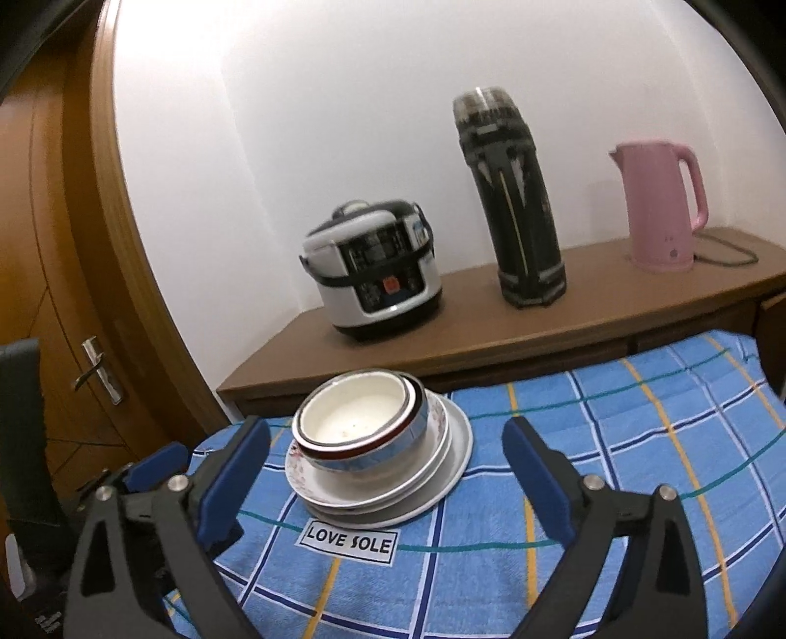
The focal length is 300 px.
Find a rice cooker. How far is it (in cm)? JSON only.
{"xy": [373, 275], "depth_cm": 43.2}
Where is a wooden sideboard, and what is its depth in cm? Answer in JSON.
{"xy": [491, 334], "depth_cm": 37.8}
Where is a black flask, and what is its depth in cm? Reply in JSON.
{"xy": [511, 207], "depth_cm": 33.8}
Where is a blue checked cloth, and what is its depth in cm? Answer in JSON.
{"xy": [614, 443], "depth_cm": 20.5}
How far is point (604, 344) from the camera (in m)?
0.318
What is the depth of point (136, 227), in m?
0.384
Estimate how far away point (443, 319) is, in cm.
47.4
